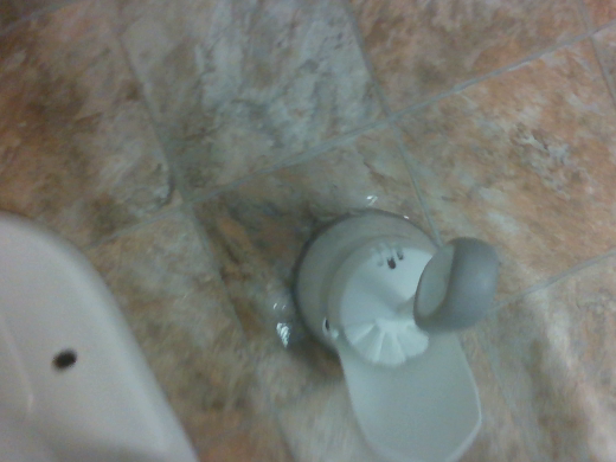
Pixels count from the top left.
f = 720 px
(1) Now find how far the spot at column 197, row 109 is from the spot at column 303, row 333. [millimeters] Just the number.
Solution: 227
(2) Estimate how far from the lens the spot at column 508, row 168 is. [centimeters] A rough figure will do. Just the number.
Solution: 66
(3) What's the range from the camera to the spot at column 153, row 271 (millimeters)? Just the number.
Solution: 658
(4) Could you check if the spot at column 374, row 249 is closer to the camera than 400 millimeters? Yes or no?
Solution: no
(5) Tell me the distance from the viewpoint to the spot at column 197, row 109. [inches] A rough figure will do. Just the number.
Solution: 26
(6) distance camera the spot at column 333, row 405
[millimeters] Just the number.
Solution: 661
